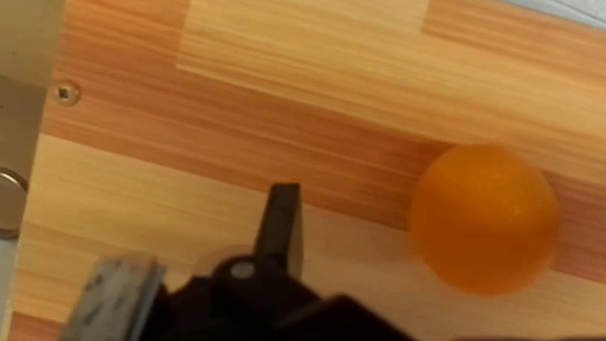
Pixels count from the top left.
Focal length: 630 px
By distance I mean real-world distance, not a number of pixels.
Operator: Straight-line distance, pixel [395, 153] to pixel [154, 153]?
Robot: 7.8 cm
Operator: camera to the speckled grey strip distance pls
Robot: 10.0 cm
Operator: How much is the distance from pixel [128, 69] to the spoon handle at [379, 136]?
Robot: not in view
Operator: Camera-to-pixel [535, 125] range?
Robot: 19.1 cm
